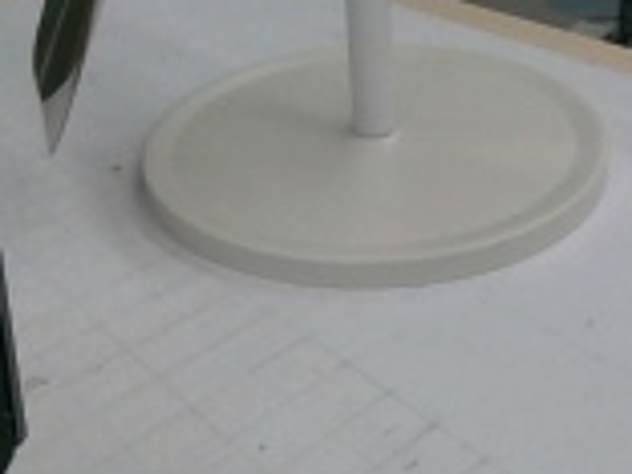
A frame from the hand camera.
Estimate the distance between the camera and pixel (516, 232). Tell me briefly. Roughly 327 mm.
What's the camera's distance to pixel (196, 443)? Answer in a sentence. That's 266 mm.
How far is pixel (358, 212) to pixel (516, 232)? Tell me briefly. Somewhere around 61 mm.
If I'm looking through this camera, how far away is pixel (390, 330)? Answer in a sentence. It's about 302 mm away.
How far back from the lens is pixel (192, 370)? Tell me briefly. Around 292 mm.
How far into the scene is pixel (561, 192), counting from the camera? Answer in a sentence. The depth is 348 mm.
